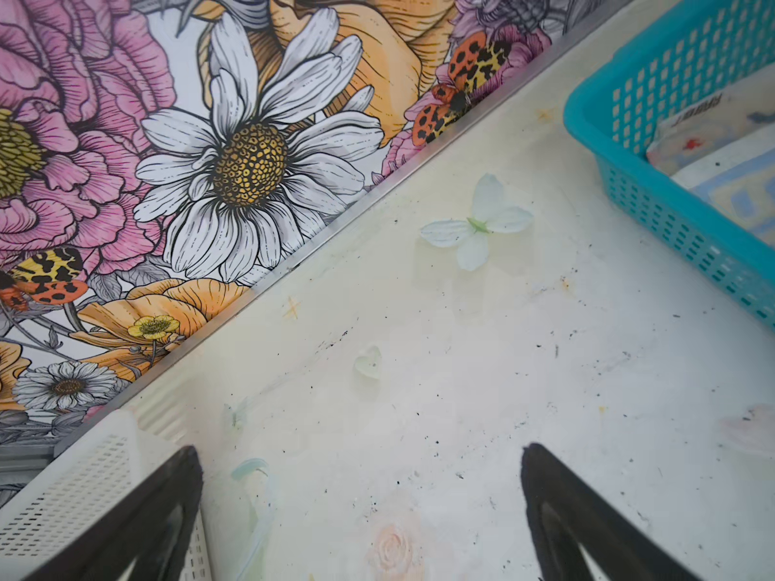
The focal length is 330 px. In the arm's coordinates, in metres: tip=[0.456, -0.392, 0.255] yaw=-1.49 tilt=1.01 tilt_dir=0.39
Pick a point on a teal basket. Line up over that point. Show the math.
Teal basket: at (711, 41)
Where the gripper would land: (478, 461)
Offset right in the picture: about 0.233 m
Offset up in the picture: about 0.273 m
Picture right, in the arm's axes = (cos(yaw), sin(yaw)) = (cos(-1.49), sin(-1.49)) = (0.081, -0.997)
Picture up, in the arm's axes = (-sin(yaw), cos(yaw)) = (0.997, 0.081)
Move = offset right * picture right + offset up * picture up = 0.233 * (0.081, -0.997) + 0.273 * (0.997, 0.081) = (0.291, -0.210) m
Target = tip + move = (0.456, -0.392) + (0.291, -0.210) = (0.747, -0.602) m
Distance to move = sqrt(0.291^2 + (-0.210)^2) = 0.359 m
Already lined up (within 0.02 m)? 0.359 >= 0.02, so no
